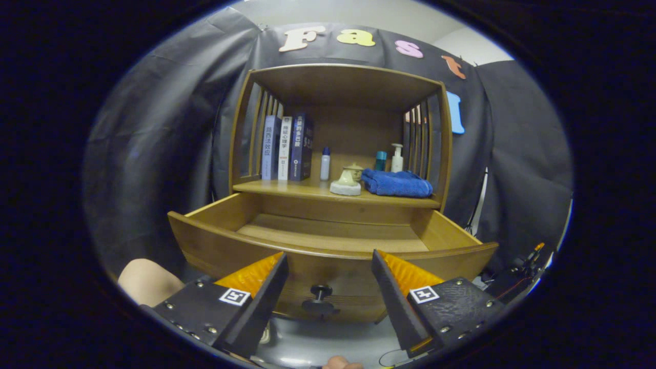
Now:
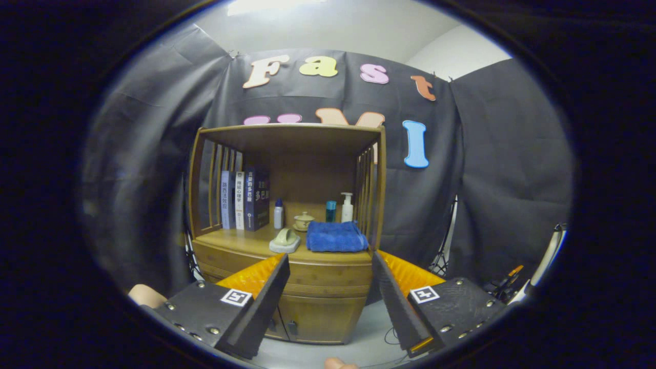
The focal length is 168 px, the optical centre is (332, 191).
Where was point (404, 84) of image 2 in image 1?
[437, 61]
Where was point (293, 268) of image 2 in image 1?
[362, 210]
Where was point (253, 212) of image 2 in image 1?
[300, 159]
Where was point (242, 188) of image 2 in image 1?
[289, 133]
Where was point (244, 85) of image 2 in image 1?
[280, 49]
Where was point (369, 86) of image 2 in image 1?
[406, 58]
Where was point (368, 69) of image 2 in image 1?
[402, 45]
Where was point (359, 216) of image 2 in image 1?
[411, 167]
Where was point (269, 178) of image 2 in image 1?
[313, 128]
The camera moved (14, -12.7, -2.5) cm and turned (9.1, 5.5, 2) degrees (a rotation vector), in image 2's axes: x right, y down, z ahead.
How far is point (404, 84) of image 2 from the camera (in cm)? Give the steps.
Same point in image 1: (437, 61)
Lens distortion: too large to triangulate
Depth ≈ 85.7 cm
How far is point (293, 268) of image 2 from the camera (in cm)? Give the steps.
Same point in image 1: (362, 210)
Lens distortion: too large to triangulate
Depth ≈ 39.6 cm
